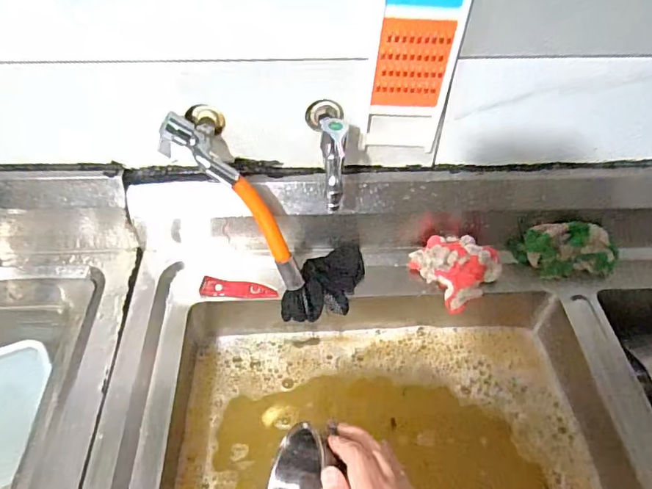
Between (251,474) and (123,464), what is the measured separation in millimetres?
162

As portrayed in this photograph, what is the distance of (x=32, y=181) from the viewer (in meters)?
0.660

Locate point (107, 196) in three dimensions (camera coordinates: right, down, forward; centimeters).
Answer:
(-29.1, -6.4, 66.4)

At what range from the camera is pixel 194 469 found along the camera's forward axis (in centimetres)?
61.1

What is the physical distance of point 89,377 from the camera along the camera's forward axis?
588mm

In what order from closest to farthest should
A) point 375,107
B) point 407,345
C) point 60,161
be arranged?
point 375,107 < point 60,161 < point 407,345

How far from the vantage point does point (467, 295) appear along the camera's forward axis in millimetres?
684

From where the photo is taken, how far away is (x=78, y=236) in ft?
2.358

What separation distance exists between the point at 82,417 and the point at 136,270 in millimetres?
215

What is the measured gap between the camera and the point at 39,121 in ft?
2.114

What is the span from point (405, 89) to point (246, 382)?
1.447 feet

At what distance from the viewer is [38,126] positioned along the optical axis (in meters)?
0.647

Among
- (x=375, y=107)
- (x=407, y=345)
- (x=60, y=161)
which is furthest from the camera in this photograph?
(x=407, y=345)

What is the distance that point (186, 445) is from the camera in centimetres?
62.9

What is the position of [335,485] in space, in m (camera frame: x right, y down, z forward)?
(0.007, 0.178, 0.367)

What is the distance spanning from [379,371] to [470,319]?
17.5cm

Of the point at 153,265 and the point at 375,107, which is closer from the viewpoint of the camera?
the point at 375,107

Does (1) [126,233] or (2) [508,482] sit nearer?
(2) [508,482]

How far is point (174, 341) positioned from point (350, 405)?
0.248m

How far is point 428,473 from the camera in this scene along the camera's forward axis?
619 mm

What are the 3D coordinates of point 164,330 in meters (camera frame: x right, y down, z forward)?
(-0.206, 0.110, 0.637)

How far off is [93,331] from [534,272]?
0.606 m
